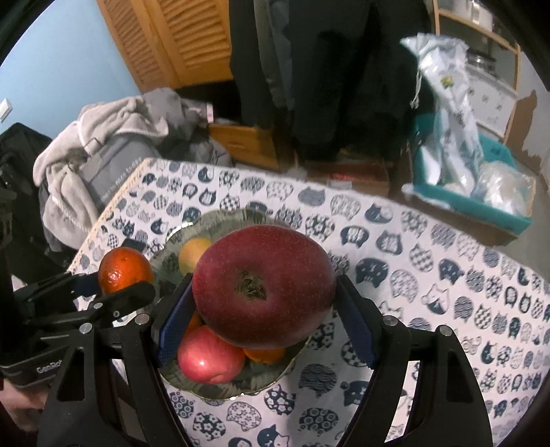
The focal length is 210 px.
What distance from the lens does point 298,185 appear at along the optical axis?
32.4 centimetres

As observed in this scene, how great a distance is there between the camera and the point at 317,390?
0.162 meters

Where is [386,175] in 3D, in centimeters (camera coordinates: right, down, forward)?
(36.9, -14.5, 56.6)

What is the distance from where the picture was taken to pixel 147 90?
2.640 feet

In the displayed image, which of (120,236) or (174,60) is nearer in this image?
(120,236)

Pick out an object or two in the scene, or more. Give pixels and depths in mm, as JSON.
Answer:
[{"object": "dark red apple", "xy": [265, 289], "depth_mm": 80}, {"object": "bowl", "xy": [220, 220], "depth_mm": 334}, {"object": "cat-print cloth", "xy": [430, 275], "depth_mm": 204}]

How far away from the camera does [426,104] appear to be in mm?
335

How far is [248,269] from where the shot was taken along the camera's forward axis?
0.085 meters

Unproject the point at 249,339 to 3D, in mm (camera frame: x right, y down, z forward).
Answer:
(-7, 50, 82)

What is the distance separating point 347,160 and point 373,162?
9.5 cm

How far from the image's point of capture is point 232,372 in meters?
0.169

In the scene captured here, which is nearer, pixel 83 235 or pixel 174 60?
pixel 83 235

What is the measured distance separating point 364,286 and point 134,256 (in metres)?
0.232

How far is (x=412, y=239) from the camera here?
0.227 meters

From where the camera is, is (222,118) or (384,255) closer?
(384,255)

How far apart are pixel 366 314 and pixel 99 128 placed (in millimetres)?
619

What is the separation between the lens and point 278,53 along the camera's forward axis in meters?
0.350

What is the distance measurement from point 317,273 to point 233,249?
0.125ft
